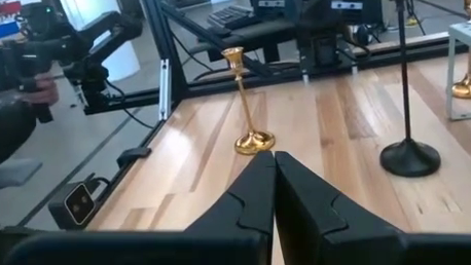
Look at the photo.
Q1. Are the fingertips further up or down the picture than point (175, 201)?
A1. Up.

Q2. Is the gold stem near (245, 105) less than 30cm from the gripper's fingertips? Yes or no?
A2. No

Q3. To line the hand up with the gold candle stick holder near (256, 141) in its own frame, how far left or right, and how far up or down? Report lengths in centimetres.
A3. Right: 1.2cm and down: 18.3cm.

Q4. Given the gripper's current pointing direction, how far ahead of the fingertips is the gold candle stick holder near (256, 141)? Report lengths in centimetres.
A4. Approx. 38.6cm.

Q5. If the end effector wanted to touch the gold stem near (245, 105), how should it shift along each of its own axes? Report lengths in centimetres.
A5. Left: 0.6cm, down: 12.5cm and forward: 39.6cm.

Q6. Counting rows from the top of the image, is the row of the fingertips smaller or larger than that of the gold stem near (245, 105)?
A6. Larger.

